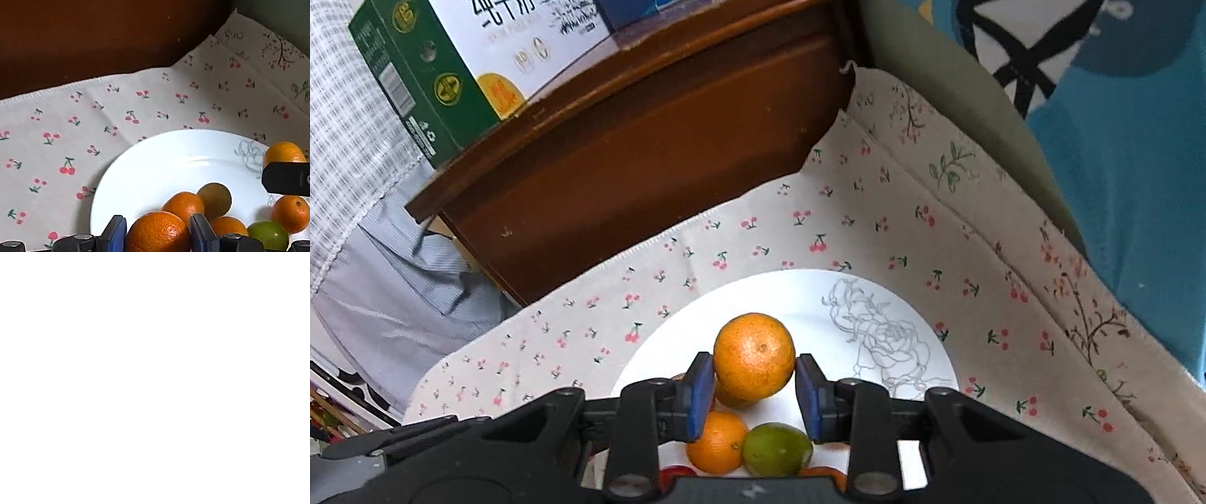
Can you tell how far the wooden cabinet at (x=37, y=15) is from the camera? Use centimetres. Just the number. 29.7
Can you tell how far the orange at (x=158, y=250) is from the camera? Use centimetres. Just the number. 13.5
Can you tell how far the white plate at (x=143, y=165) is from the camera? Use centimetres. Just the number. 26.1
Can you tell how far point (x=114, y=200) is from the camera? Use centimetres. Just the number. 22.8
Can you tell how far point (x=106, y=89) is from the camera? Use centimetres. Just the number. 34.0
Can you tell how far point (x=280, y=150) is from the camera? Use centimetres. Just the number. 19.7
